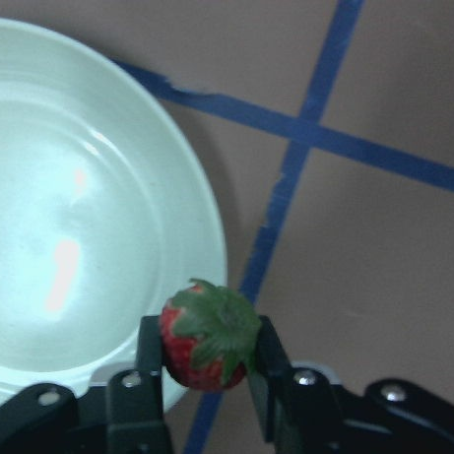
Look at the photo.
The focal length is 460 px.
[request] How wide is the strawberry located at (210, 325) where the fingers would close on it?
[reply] It's about 2.8 centimeters across.
